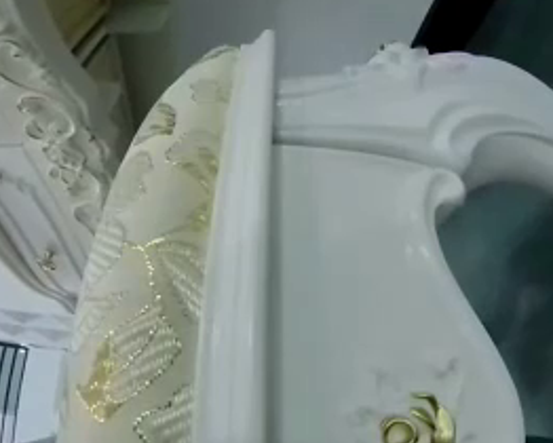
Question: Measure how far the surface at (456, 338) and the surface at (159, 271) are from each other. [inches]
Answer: 3.0 inches

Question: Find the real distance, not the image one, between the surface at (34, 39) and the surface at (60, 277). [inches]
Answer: 15.6 inches

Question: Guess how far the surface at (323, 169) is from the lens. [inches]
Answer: 3.8 inches

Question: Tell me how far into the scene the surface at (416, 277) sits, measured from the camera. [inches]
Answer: 3.1 inches

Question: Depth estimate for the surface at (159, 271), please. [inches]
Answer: 2.9 inches

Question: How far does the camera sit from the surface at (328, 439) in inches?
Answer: 2.3 inches

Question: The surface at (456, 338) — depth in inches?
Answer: 2.7 inches

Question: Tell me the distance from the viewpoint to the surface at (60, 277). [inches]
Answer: 18.1 inches

